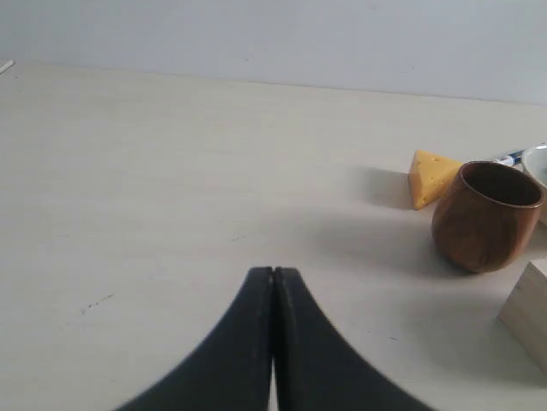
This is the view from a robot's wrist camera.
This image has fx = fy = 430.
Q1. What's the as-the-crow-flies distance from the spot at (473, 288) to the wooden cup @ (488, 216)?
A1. 6.4 cm

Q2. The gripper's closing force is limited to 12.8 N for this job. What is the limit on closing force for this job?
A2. 12.8 N

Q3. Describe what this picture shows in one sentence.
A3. A dark gripper points over a pale, mostly empty tabletop, with a brown rounded cup, a yellow wedge, a white round dish-like item and a light tan block grouped at the right side.

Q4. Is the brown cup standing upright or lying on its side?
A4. Standing upright

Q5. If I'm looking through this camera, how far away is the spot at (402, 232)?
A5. 40.8 cm

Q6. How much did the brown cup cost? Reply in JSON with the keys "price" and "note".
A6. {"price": null, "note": "The price can't be told from the photo."}

